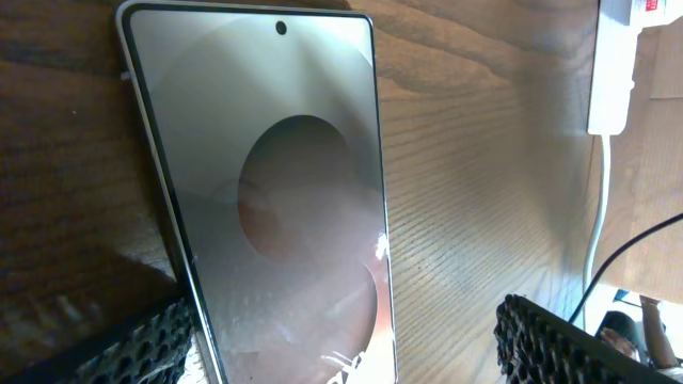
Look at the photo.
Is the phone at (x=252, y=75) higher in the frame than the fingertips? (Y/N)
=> Y
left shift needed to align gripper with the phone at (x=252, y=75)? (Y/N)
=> Y
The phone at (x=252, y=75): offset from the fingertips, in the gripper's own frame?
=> 2.3 centimetres left / 6.0 centimetres up / 2.3 centimetres forward
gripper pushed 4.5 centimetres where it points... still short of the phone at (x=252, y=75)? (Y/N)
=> N
